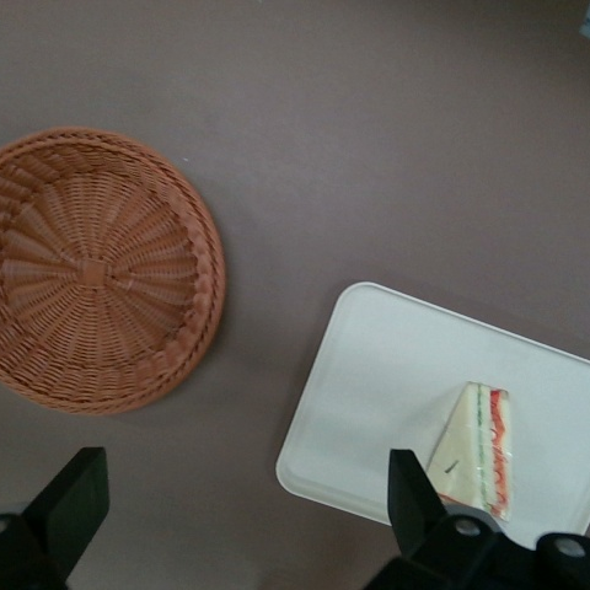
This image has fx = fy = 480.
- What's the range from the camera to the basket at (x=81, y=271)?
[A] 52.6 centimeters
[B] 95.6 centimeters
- [A] 52.6 centimeters
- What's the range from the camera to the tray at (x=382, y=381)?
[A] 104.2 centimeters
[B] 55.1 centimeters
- [B] 55.1 centimeters
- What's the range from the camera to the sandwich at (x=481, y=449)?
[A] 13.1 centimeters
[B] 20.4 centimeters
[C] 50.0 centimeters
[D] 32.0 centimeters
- [C] 50.0 centimeters
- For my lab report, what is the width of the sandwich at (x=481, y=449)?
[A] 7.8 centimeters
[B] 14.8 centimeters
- [A] 7.8 centimeters
